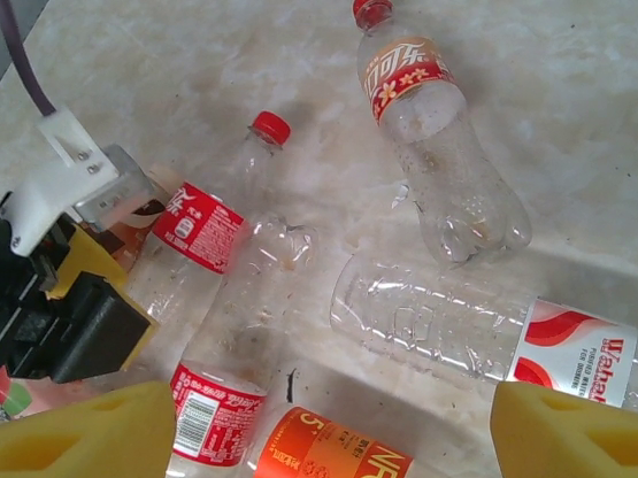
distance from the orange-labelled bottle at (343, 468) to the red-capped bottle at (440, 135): 0.213 m.
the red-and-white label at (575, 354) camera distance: 0.210 m.
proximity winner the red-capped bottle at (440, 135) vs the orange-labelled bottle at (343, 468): The orange-labelled bottle.
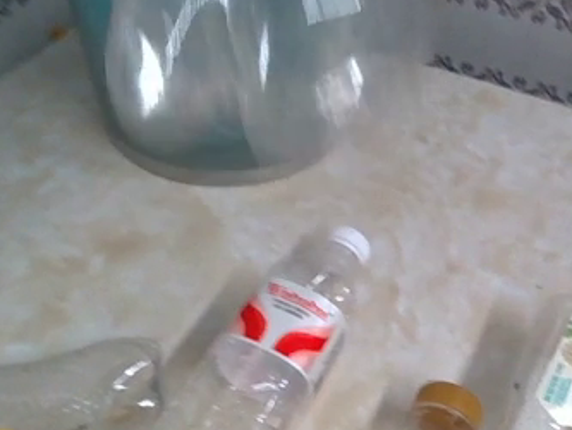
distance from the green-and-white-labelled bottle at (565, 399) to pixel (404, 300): 0.145 m.
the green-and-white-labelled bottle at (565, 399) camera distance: 0.349 m.
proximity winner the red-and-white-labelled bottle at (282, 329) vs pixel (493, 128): The red-and-white-labelled bottle at (282, 329).
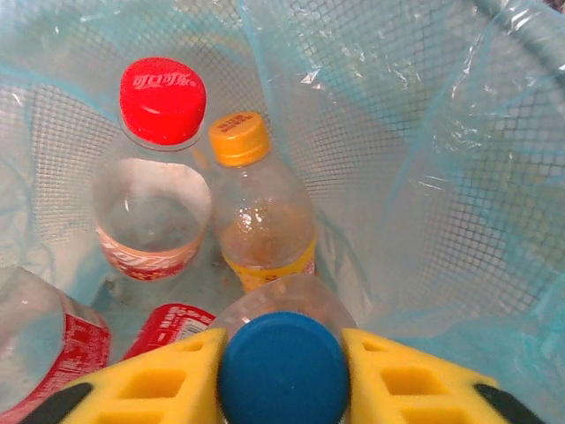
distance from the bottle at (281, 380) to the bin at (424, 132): 0.104 m.
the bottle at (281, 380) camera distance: 0.073 m.
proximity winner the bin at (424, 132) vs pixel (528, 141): Pixel (528, 141).
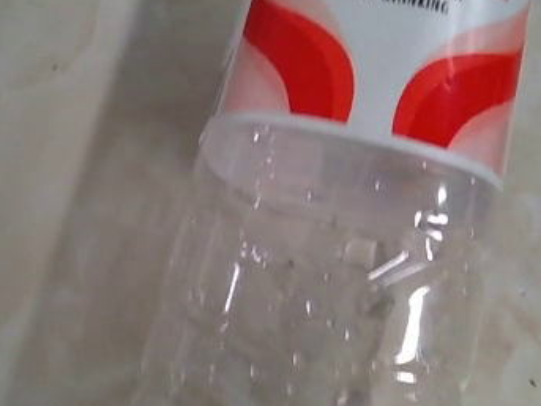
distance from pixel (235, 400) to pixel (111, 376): 0.033 m.
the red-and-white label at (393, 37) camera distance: 0.114 m.
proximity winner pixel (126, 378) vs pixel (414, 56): Pixel (414, 56).
